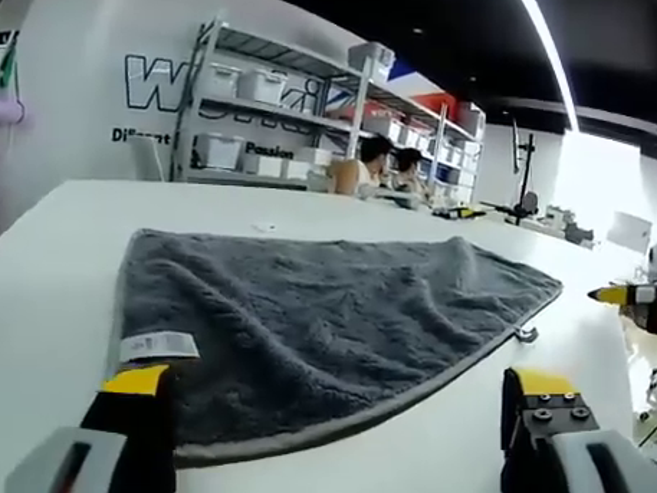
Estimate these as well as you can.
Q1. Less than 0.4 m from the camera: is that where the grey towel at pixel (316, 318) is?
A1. Yep.

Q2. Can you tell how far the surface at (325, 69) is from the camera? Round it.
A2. 2.6 m.

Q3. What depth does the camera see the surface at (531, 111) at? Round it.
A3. 4.5 m.

